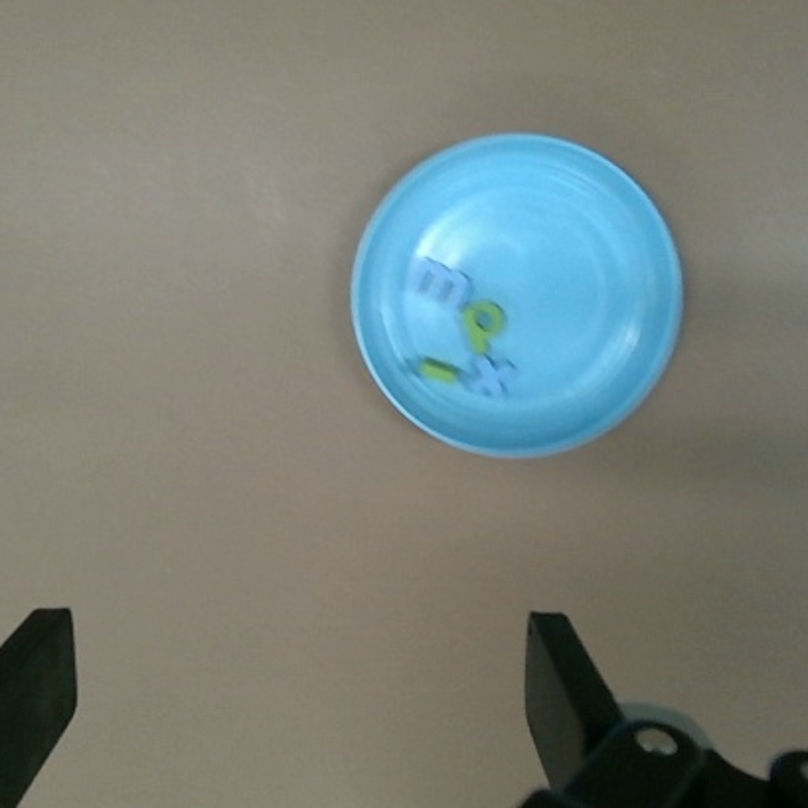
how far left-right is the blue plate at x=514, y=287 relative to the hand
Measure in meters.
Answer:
0.117 m to the right
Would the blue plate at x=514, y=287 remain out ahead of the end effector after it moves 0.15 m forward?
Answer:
Yes
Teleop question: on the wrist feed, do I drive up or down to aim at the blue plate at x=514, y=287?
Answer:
Up
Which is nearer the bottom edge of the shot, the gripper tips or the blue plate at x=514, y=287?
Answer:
The gripper tips
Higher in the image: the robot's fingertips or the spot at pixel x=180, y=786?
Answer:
The robot's fingertips
